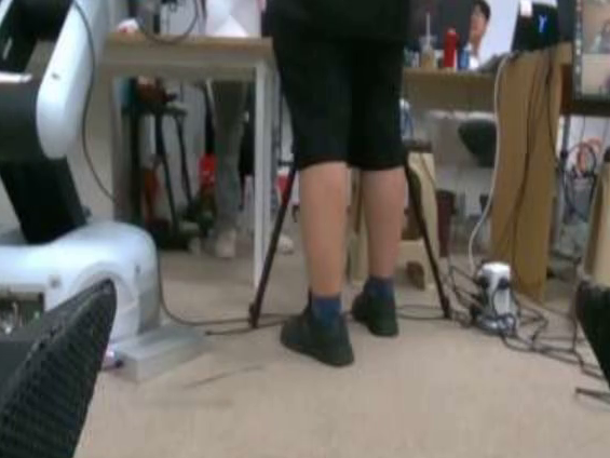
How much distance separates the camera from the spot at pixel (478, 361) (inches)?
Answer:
Approximately 52.2 in.
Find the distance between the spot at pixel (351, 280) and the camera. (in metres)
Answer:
Approximately 2.069 m.
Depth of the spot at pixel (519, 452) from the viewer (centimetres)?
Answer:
Approximately 93.2 cm.
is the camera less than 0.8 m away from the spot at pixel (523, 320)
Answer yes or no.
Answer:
No.
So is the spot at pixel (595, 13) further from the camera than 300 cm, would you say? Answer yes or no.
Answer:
No.
